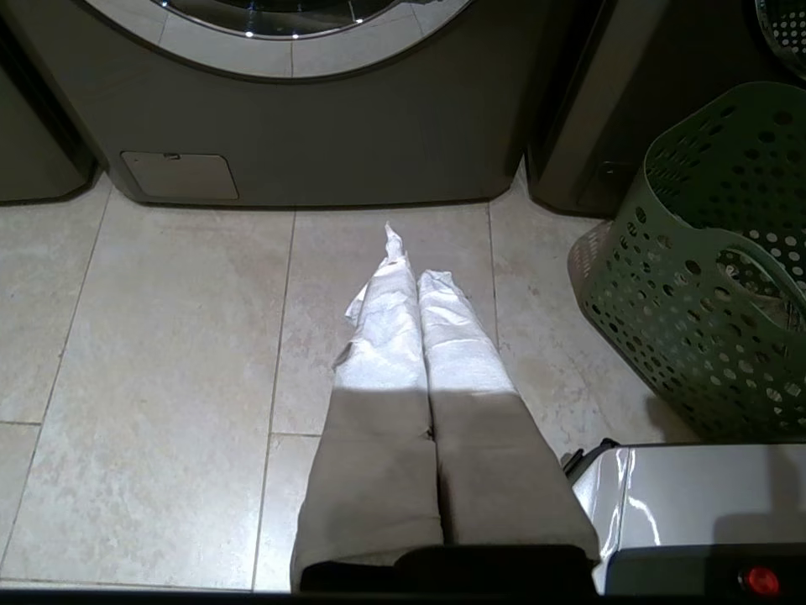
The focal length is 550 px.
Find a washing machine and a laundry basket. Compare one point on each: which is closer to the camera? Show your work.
Washing machine: pixel (243, 102), depth ≈ 70.4 cm
Laundry basket: pixel (717, 345), depth ≈ 63.2 cm
Comparison: 63.2 < 70.4
Answer: laundry basket
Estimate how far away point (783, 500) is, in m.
0.505
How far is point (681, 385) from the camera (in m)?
0.740
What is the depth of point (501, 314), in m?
0.863
